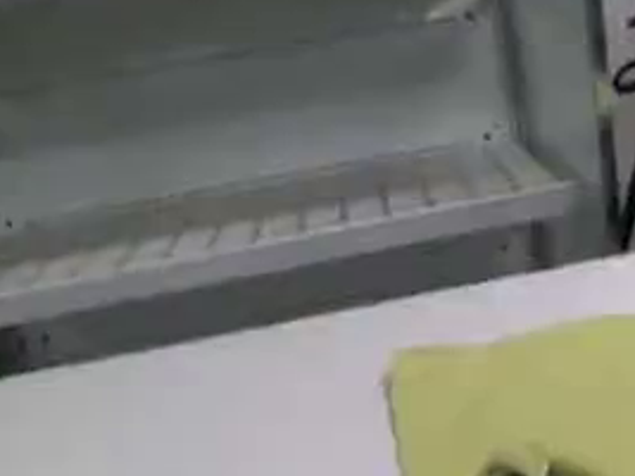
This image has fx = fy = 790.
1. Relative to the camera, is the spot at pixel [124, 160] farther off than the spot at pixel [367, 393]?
yes
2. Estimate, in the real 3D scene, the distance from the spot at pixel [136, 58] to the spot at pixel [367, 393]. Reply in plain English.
Best guess: 3.3 ft.
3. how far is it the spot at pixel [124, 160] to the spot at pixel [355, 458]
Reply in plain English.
Looks like 3.5 ft.
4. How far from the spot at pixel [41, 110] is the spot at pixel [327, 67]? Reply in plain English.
~1.5 ft
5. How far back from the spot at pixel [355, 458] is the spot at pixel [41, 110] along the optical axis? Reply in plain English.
Depth difference is 3.2 ft.
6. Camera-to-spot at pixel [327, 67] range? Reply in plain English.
Maybe 4.3 ft.
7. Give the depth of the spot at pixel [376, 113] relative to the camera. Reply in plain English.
It's roughly 4.4 ft from the lens.
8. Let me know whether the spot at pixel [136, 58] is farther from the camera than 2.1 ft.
yes
